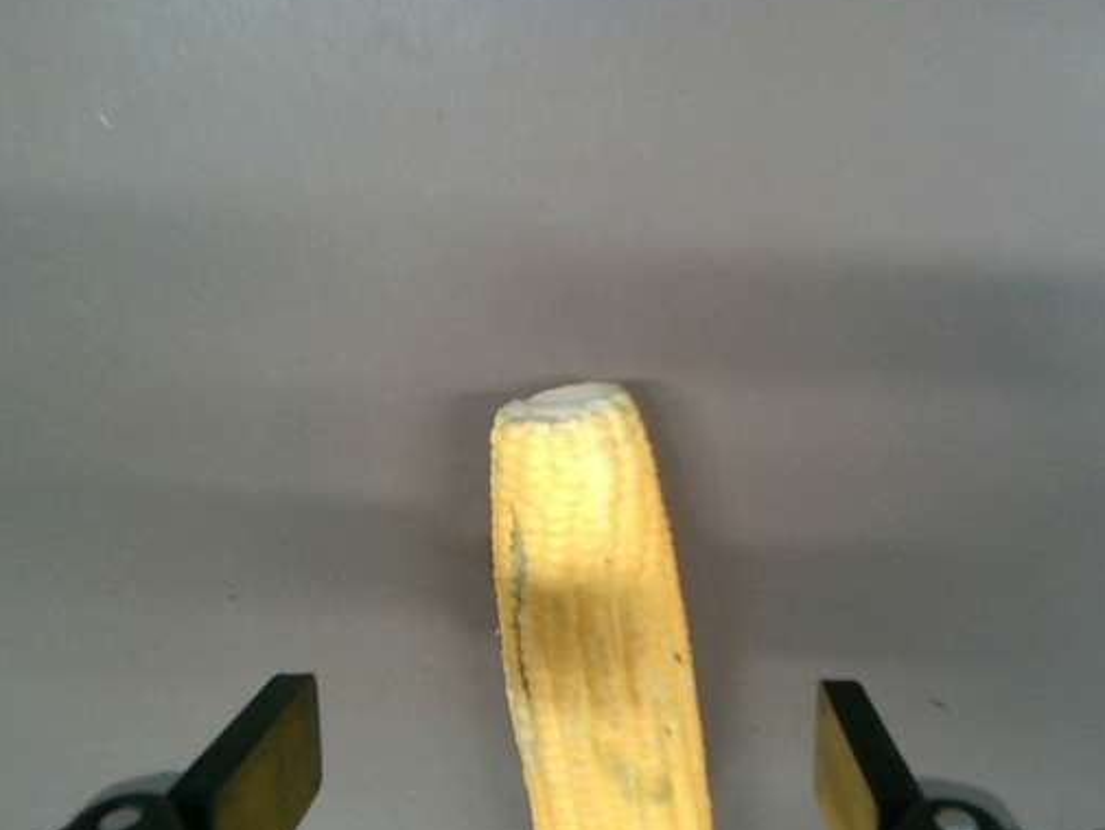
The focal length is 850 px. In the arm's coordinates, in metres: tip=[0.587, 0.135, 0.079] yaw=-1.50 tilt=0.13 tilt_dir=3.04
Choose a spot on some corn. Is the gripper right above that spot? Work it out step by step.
Corn: at (594, 629)
Where the gripper would land: (587, 602)
Error right in the picture ≈ 0.001 m
Error up in the picture ≈ -0.007 m
Picture right, in the arm's axes = (cos(yaw), sin(yaw)) = (cos(-1.50), sin(-1.50)) = (0.071, -0.997)
Picture up, in the arm's axes = (-sin(yaw), cos(yaw)) = (0.997, 0.071)
Move = error right · picture right + error up · picture up = 0.001 · (0.071, -0.997) + (-0.007) · (0.997, 0.071) = (-0.007, -0.001) m
Goal = tip + move = (0.587, 0.135) + (-0.007, -0.001) = (0.580, 0.134) m
Distance to move = √((-0.007)² + (-0.001)²) = 0.007 m
Lined up (within 0.02 m)? 0.007 < 0.02, so yes
